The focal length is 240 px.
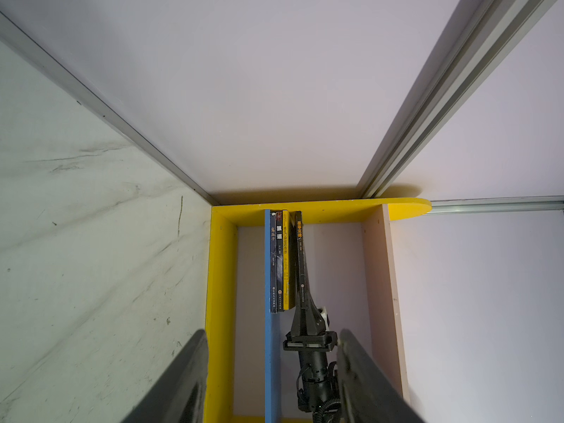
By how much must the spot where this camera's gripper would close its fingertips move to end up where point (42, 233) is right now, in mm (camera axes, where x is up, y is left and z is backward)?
(32, 199, -102)

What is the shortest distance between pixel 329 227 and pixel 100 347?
591 millimetres

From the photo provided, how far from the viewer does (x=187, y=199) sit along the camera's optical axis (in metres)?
0.453

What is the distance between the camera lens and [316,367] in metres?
0.469

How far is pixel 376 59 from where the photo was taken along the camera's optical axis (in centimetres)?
24.2

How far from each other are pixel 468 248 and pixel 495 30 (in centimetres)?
66.9

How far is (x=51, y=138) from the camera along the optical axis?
0.676 ft

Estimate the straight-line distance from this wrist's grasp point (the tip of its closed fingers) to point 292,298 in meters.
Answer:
0.460

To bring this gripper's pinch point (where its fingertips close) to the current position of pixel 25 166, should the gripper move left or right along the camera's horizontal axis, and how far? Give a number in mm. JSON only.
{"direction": "left", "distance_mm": 202}

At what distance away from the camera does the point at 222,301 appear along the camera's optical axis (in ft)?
1.980

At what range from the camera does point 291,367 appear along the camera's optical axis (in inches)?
26.27

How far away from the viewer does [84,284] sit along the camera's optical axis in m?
0.235

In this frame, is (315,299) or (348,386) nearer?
(348,386)

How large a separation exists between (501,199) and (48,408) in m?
0.964

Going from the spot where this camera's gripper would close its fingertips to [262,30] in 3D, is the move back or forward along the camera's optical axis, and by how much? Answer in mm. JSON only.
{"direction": "forward", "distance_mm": 117}

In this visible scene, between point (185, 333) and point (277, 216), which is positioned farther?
point (277, 216)

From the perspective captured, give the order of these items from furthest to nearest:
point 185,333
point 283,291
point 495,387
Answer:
point 495,387 > point 283,291 > point 185,333

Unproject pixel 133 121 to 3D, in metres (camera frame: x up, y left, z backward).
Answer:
(0.119, 0.210, -0.330)

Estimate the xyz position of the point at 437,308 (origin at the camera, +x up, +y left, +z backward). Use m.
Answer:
(-0.250, -0.429, -0.674)

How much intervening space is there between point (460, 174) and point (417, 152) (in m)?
0.234

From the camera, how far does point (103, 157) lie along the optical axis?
0.854 ft

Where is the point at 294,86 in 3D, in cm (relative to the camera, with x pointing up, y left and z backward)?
(13.5, -1.4, -27.3)

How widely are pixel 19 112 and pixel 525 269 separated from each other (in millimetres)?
1031

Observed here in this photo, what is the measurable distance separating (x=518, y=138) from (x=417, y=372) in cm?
57.3

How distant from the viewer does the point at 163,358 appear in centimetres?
36.2

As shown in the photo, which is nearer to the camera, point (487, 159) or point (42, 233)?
point (42, 233)

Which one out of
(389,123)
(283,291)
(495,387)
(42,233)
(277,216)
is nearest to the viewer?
(42,233)
